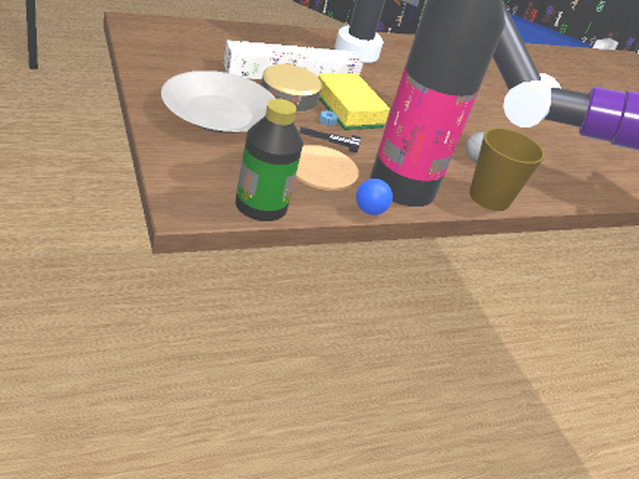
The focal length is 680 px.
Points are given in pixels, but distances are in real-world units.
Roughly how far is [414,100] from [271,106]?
169mm

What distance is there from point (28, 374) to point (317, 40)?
3.315 ft

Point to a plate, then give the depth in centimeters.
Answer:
(216,100), 91.7 centimeters

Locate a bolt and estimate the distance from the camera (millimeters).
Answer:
(334, 138), 888 millimeters

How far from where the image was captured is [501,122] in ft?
3.499

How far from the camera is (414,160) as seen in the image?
31.11 inches

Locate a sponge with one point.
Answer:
(352, 101)

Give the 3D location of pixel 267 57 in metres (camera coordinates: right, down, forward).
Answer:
(-0.075, -0.263, 0.977)

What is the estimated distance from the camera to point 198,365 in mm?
1683

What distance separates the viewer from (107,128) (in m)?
2.370

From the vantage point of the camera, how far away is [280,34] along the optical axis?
1137mm

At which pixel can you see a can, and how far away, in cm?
(293, 85), 93.1 cm

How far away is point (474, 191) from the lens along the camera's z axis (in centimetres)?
86.9

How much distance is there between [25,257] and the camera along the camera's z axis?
1.831 meters

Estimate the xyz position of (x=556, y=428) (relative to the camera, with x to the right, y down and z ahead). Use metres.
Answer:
(0.618, 0.493, 1.779)

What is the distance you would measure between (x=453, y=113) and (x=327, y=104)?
0.870 ft

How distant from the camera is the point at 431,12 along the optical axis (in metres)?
0.702

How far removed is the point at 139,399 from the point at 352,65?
95.8 cm
